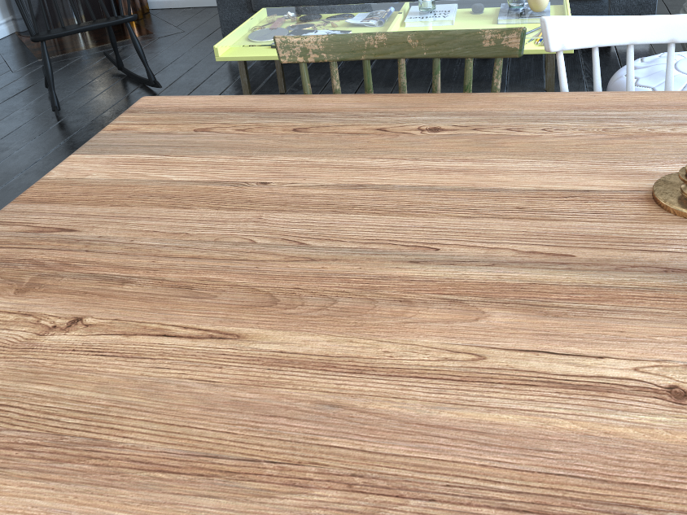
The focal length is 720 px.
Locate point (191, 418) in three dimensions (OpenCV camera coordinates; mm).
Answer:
(-136, 143, 673)

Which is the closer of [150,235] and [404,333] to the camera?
[404,333]

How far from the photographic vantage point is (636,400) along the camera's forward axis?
634 millimetres

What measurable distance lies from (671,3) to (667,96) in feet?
11.3

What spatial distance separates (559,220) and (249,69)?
3.16 metres

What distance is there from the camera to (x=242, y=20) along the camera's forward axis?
398 cm

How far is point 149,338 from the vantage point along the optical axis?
2.55 ft

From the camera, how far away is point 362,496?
23.0 inches

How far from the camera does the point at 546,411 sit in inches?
25.0

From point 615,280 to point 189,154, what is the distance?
0.70 meters

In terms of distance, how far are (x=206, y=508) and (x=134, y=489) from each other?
67 millimetres

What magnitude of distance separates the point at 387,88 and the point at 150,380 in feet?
9.19

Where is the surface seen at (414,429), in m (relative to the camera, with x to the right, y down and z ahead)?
(0.06, 0.14, 0.63)

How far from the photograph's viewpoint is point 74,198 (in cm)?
108

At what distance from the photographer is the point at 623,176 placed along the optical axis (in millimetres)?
958

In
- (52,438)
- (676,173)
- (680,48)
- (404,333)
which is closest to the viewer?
(52,438)

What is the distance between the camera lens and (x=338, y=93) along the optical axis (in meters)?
1.36

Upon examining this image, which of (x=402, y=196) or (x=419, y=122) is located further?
(x=419, y=122)

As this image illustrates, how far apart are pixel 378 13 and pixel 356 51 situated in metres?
10.3

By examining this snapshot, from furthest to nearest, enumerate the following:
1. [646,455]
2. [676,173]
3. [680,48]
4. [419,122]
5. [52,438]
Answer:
[680,48] > [419,122] > [676,173] > [52,438] > [646,455]

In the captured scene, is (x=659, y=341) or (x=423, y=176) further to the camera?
(x=423, y=176)

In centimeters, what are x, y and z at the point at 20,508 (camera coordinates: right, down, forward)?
(-26, 20, 61)

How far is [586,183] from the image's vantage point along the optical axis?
3.13 feet
